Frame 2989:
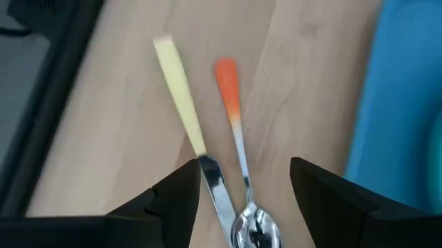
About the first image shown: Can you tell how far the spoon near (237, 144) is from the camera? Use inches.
7.9 in
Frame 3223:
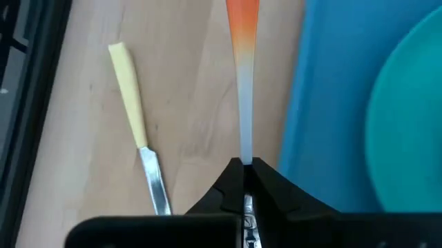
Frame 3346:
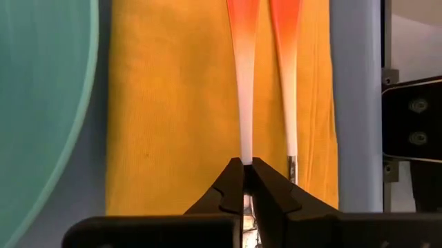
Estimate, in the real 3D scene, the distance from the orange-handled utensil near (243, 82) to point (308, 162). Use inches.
2.4 in
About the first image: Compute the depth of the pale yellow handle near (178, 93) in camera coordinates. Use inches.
7.8 in
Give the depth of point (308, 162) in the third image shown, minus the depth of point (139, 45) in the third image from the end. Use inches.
-3.2 in
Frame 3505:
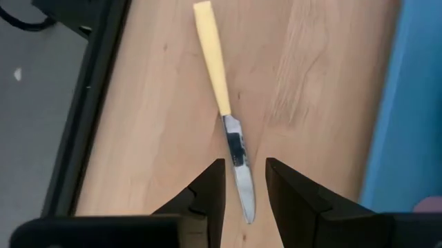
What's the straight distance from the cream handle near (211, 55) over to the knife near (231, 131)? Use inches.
2.9 in
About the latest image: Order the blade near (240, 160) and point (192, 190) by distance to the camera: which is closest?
point (192, 190)
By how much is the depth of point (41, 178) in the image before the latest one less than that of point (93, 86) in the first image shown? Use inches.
4.2 in
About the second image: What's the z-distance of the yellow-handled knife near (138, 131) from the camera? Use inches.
9.0 in
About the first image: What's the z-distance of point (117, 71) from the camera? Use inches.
8.1 in
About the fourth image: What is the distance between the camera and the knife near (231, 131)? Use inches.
8.4 in
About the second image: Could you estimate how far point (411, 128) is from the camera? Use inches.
7.7 in
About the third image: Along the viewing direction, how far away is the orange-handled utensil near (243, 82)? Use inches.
4.2 in
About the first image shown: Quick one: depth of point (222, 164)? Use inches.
7.9 in
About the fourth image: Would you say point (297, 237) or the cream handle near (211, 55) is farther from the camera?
the cream handle near (211, 55)
